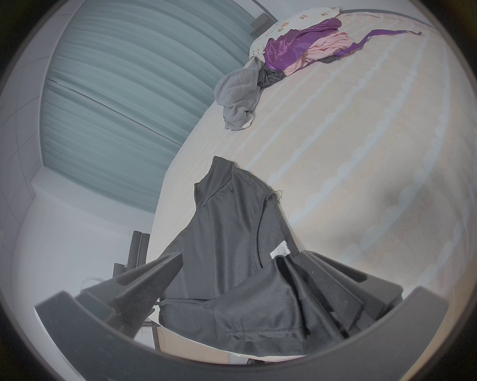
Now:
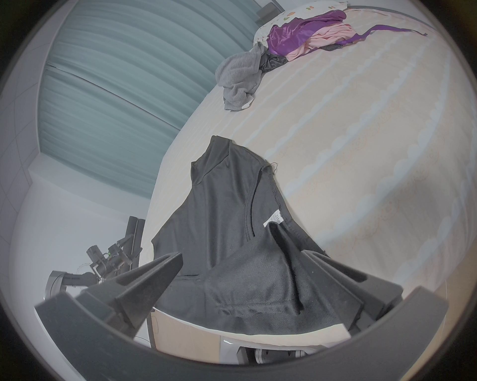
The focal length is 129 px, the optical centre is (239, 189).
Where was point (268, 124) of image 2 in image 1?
[270, 147]
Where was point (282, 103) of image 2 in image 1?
[283, 123]
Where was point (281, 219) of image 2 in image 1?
[287, 251]
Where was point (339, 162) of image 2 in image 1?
[345, 191]
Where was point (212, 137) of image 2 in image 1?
[214, 157]
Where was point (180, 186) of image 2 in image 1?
[184, 206]
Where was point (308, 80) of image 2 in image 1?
[309, 97]
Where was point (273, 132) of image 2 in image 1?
[276, 155]
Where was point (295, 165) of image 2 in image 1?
[300, 194]
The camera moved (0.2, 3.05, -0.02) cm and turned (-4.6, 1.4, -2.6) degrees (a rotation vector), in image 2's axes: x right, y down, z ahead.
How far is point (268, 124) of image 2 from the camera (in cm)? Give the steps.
Same point in image 1: (270, 147)
Lens distortion: too large to triangulate
Depth by eye ≈ 24.3 cm
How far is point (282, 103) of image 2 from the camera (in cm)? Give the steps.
Same point in image 1: (283, 123)
Lens distortion: too large to triangulate
Depth by eye ≈ 23.5 cm
